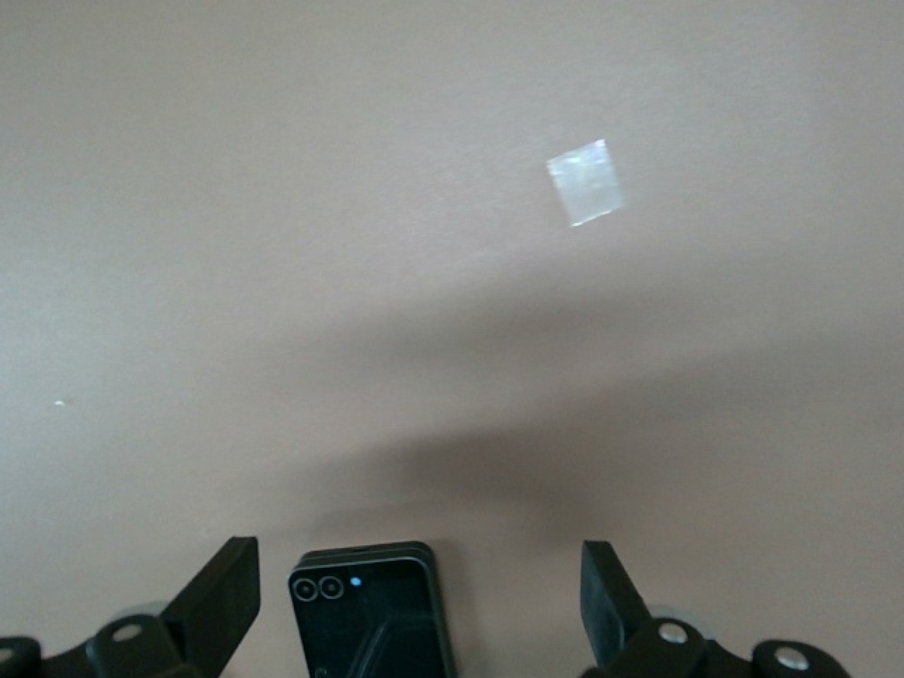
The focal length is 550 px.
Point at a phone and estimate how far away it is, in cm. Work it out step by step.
Pixel: (365, 601)
Edges: (296, 623), (442, 608)
Apparent span = √((442 − 296)² + (623 − 608)²) = 147 px
Real span ≈ 7.3 cm
Distance from the camera = focal length × real span / apparent span = 550 × 7.3 / 147 = 27.3 cm
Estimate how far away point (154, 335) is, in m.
0.266
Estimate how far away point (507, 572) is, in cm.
27.0
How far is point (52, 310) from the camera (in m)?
0.269
